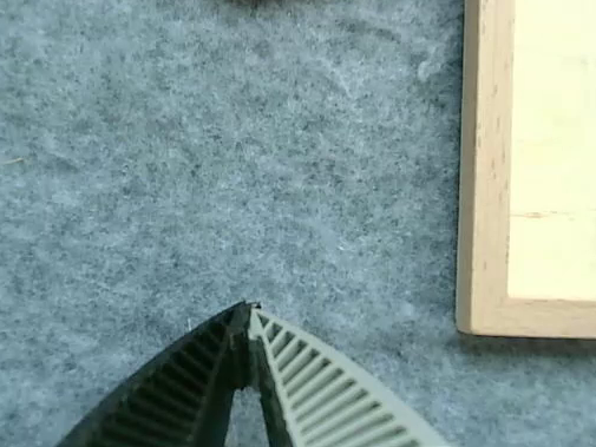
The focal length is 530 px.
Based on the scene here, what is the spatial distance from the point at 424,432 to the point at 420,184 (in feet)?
0.228

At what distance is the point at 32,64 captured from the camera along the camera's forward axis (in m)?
0.127

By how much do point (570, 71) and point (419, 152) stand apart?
45mm

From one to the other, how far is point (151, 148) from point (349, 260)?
5.6 centimetres

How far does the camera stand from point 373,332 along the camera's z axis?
133 millimetres

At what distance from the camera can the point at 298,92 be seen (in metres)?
0.135

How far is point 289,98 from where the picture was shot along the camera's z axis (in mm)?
135

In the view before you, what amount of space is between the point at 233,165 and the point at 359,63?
0.137 ft

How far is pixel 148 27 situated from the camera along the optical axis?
132 millimetres

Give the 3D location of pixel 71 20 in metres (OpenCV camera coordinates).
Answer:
(-0.055, -0.049, 0.129)

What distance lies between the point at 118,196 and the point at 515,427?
11.4 centimetres

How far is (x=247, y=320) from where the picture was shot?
12.0cm

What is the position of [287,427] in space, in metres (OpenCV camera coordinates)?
(-0.002, 0.033, 0.086)

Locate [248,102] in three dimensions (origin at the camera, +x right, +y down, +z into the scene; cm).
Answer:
(-1.2, -3.0, 13.4)

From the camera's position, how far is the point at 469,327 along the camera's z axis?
0.421 ft

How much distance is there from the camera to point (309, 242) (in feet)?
0.435

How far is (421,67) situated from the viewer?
0.460 feet

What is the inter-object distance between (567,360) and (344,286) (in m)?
0.061
